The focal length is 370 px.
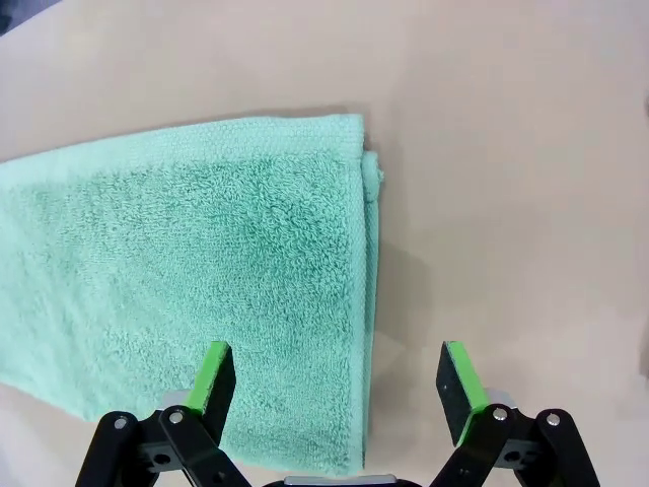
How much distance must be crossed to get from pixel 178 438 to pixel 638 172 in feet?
0.678

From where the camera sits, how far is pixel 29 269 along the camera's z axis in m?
0.186

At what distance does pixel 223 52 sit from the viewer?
0.138 m

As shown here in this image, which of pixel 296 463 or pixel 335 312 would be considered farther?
pixel 296 463

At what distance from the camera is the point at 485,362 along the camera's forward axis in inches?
6.17

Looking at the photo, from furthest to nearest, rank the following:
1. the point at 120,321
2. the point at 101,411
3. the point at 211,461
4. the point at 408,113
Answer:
the point at 101,411, the point at 120,321, the point at 408,113, the point at 211,461

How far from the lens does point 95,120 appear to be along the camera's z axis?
0.506 ft

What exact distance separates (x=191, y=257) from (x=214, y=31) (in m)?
0.104

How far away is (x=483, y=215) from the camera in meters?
0.141

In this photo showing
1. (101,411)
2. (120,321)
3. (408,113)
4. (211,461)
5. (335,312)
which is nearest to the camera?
(211,461)

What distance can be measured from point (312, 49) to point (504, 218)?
0.344 ft

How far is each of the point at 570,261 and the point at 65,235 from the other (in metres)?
0.261

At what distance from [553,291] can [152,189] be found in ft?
0.624

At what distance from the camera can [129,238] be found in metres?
0.166

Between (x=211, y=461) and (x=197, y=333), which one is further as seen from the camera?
(x=197, y=333)

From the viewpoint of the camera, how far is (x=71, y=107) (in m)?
0.154

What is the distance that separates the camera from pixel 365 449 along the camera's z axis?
17.8 cm

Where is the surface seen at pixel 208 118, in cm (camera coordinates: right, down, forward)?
(-5.2, -5.8, 14.7)

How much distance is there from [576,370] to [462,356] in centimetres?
9.7

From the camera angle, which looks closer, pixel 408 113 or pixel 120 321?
pixel 408 113

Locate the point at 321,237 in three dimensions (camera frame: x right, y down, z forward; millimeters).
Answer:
(-2, -6, 151)

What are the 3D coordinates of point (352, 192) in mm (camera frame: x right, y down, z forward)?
(10, -23, 141)

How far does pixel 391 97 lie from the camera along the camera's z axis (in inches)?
5.30
